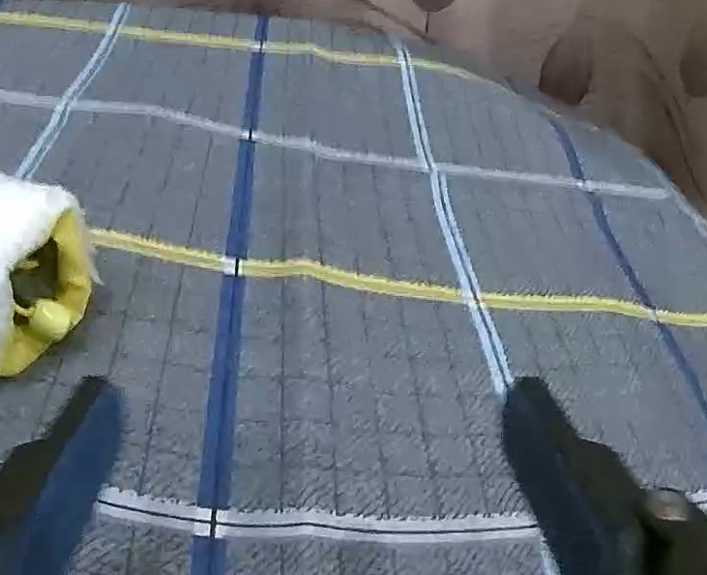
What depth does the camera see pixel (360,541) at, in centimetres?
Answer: It's about 15.5 cm away.
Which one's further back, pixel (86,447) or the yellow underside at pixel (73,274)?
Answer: The yellow underside at pixel (73,274), it's more distant.
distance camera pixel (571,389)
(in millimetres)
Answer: 224 mm, roughly.
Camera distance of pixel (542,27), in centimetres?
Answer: 46.5 cm from the camera.
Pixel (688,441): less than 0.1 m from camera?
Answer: No
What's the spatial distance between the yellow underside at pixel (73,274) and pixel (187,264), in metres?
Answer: Around 0.054 m.
